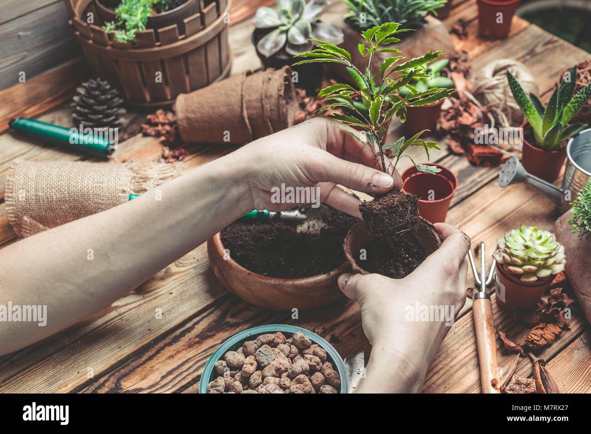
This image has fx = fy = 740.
Input: Next: the green plastic tool at (62, 136) or the garden hand fork at (484, 327), which is closer to the camera? Answer in a sentence.
Output: Of the green plastic tool at (62, 136) and the garden hand fork at (484, 327), the one in front from the camera's view is the garden hand fork.
Input: How far is the burlap cloth at (74, 189) from where the picture was taken? A rough figure will do. Answer in a sentence.
Output: The distance from the camera to the burlap cloth at (74, 189) comes out to 38 inches.
Input: Would the spot at pixel (458, 101) be farther from the viewpoint than the spot at pixel (107, 242)? Write 1 for yes and 0 for no.
Output: 1
Input: The bowl of soil at (283, 259) or the spot at pixel (428, 323): which one is nearer the camera? Answer in a sentence.
Output: When the bowl of soil at (283, 259) and the spot at pixel (428, 323) are compared by distance to the camera, the closer is the spot at pixel (428, 323).
Input: What's the camera depth reading for the spot at pixel (260, 97)? A rough figure will do. Answer in a sentence.
Output: From where the picture was taken, the spot at pixel (260, 97) is about 41 inches away.
Input: If you stretched a string from the garden hand fork at (484, 327) straight to the burlap cloth at (74, 189), how long would it be? A rough figure will do. Answer in a sentence.
Output: A straight line from the garden hand fork at (484, 327) to the burlap cloth at (74, 189) would be 22 inches long.
Input: If you measured straight from the spot at pixel (260, 97) to the bowl of soil at (283, 259) with a ruler, what would you get? A rough figure will do. Answer in a sentence.
Output: The straight-line distance between the spot at pixel (260, 97) and the bowl of soil at (283, 259) is 11 inches.
Input: need distance the spot at pixel (458, 101) to the green plastic tool at (62, 136)
A rough figure will do. Answer in a sentence.
Output: The actual distance between the spot at pixel (458, 101) and the green plastic tool at (62, 136) is close to 23 inches.
